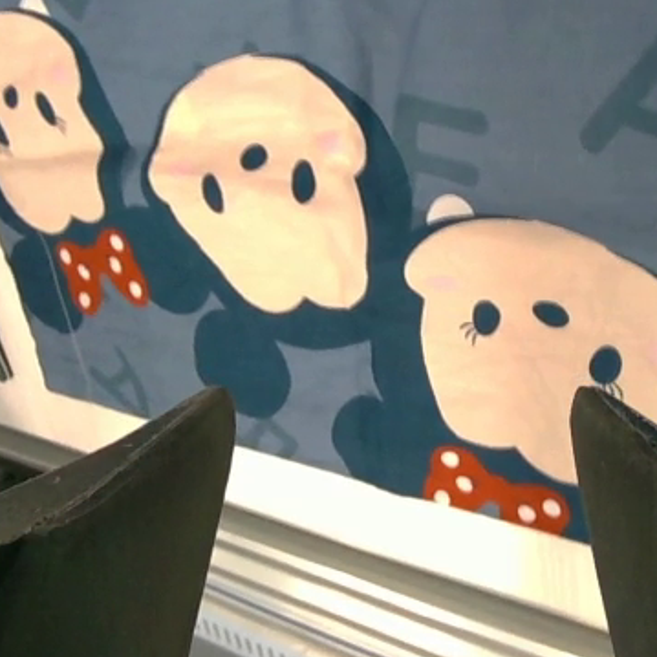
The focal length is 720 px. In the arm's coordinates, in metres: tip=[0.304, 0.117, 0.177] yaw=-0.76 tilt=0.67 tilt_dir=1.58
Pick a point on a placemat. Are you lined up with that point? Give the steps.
Placemat: at (566, 37)
Where the gripper would land if lowered vertically: (600, 211)
Error right in the picture ≈ -0.019 m
Error up in the picture ≈ 0.063 m
Picture right, in the arm's axes = (cos(yaw), sin(yaw)) = (cos(-0.76), sin(-0.76)) = (0.725, -0.689)
Picture up, in the arm's axes = (-sin(yaw), cos(yaw)) = (0.689, 0.725)
Move = error right · picture right + error up · picture up = -0.019 · (0.725, -0.689) + 0.063 · (0.689, 0.725) = (0.030, 0.059) m
New position = tip + move = (0.304, 0.117) + (0.030, 0.059) = (0.334, 0.176) m
Distance to move = √(0.030² + 0.059²) = 0.066 m
Lined up (within 0.02 m)? 0.066 ≥ 0.02, so no
